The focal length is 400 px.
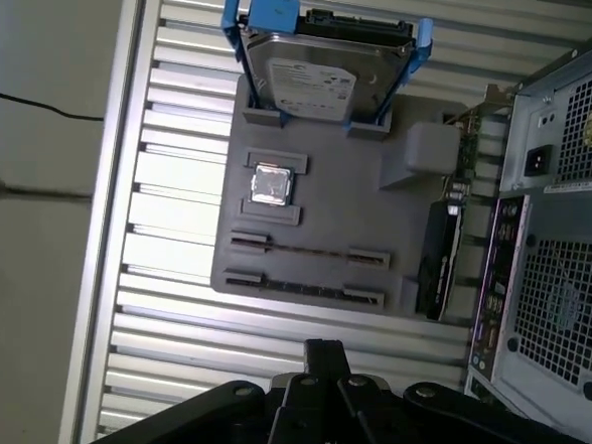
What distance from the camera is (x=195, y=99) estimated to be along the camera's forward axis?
378mm

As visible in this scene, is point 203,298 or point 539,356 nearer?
point 539,356

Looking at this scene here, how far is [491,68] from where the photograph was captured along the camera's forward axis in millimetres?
376

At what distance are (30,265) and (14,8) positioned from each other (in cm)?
78.9

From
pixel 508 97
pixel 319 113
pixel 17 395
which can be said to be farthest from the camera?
pixel 17 395

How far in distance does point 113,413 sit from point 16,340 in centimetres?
104.9

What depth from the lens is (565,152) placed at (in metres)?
0.305

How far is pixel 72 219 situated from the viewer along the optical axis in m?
1.170

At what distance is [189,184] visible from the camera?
0.378 metres

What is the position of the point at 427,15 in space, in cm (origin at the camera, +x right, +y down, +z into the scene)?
(12.4, -19.5, 37.7)

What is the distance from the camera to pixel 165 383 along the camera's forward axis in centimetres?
38.0

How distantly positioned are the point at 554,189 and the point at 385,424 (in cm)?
27.1

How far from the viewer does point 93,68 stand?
1215 millimetres

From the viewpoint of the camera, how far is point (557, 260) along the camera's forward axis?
271 millimetres

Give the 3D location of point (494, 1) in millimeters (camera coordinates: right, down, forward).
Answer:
(187, -208, 375)

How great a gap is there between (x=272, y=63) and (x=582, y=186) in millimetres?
217

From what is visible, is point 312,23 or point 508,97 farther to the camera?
point 508,97
